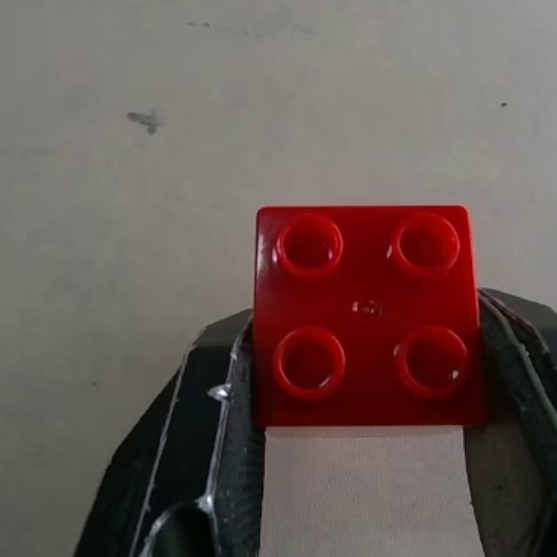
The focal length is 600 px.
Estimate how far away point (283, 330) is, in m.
0.082
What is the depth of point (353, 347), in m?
0.081
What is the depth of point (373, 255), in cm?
8.4
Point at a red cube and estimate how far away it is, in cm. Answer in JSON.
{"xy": [365, 318], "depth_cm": 8.2}
